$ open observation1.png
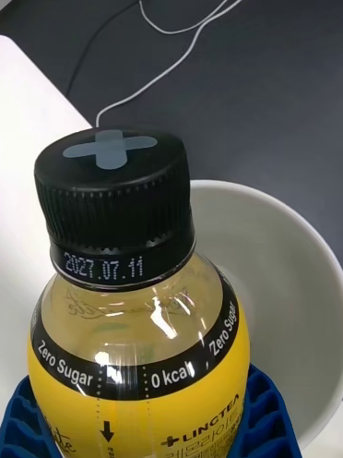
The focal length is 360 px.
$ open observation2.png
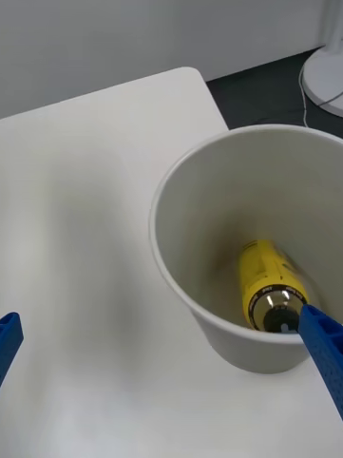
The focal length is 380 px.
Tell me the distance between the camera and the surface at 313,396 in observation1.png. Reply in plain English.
The surface at 313,396 in observation1.png sits about 0.26 meters away.
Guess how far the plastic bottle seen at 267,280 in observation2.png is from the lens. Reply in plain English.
About 0.36 meters.
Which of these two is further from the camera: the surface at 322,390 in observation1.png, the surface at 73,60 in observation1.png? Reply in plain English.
The surface at 73,60 in observation1.png lies farther out.
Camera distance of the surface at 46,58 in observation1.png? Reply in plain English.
The depth is 1.49 meters.
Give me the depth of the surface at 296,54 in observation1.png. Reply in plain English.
I'd say 1.42 meters.
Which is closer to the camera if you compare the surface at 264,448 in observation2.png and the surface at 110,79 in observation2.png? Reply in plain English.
The surface at 264,448 in observation2.png.
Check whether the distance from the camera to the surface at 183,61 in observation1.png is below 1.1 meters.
no
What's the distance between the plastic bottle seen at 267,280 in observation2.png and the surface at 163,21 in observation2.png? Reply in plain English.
Looks like 1.54 meters.
